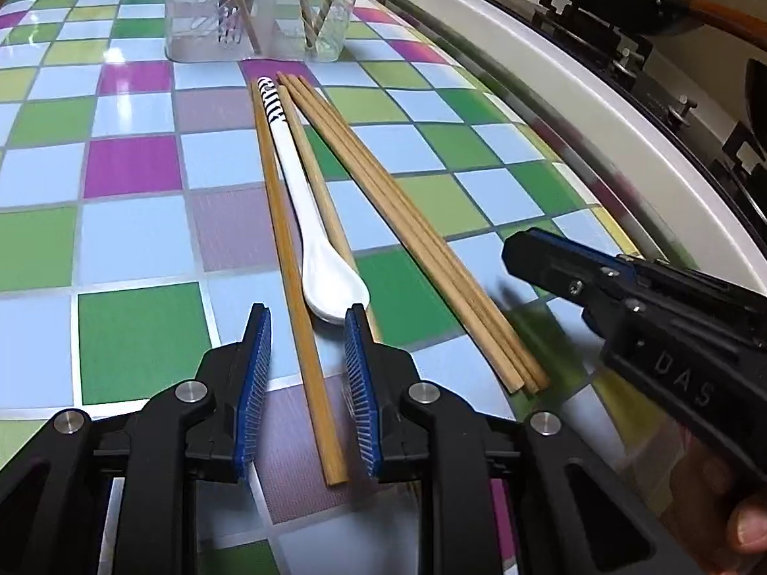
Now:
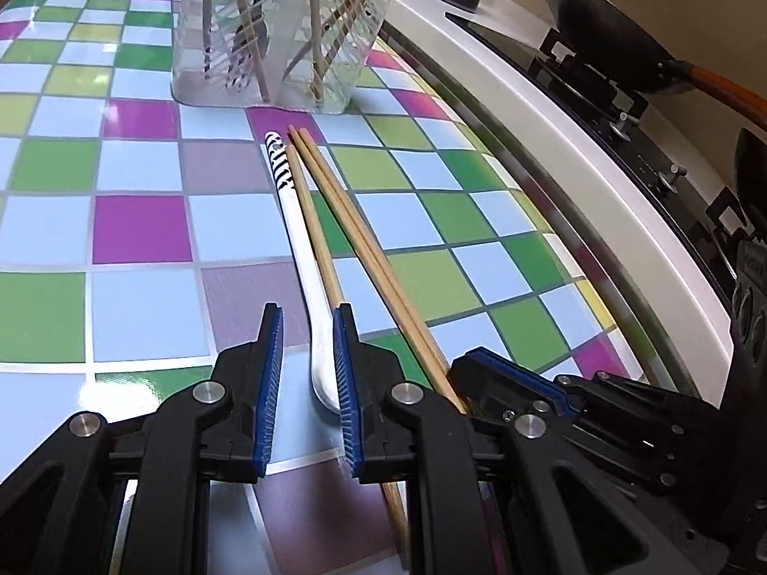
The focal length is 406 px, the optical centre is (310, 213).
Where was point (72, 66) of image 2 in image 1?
[70, 41]
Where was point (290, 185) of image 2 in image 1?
[281, 119]
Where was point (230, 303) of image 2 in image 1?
[219, 224]
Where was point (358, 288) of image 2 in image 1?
[354, 207]
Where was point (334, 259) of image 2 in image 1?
[328, 182]
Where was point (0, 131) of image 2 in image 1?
[1, 99]
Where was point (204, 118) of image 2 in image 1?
[197, 71]
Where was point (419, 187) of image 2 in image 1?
[417, 120]
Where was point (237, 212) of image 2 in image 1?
[229, 145]
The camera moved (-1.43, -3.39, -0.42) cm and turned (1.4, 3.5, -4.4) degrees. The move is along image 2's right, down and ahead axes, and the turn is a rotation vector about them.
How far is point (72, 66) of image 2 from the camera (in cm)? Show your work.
Match in image 1: (70, 41)
Lens distortion: too large to triangulate
Estimated depth ≈ 26.0 cm
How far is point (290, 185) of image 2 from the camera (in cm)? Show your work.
Match in image 1: (281, 119)
Lens distortion: small
With the camera's turn undone = (281, 119) rotated by (-1.4, -3.5, 4.4) degrees = (263, 126)
Disparity in y = 126 − 185 = -59 px
Pixels from centre = 126 − 213 = -87 px
Depth = (focal length × move down − pixels from centre × move ahead) ÷ disparity = (406 × (-3.39) − (-87) × (-0.42)) ÷ (-59) = (-1376.34 − 36.54) ÷ (-59) = -1412.88 ÷ (-59) = 23.9 cm
